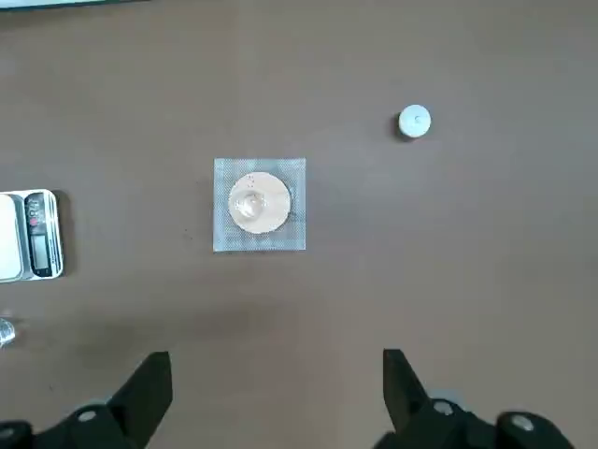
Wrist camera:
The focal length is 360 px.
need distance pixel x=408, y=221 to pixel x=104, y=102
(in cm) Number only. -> 55.7
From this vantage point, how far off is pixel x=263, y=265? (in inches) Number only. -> 24.5
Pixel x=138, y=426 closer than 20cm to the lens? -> Yes
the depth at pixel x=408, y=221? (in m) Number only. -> 0.621
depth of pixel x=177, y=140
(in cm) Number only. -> 61.3
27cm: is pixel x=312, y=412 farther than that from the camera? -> Yes
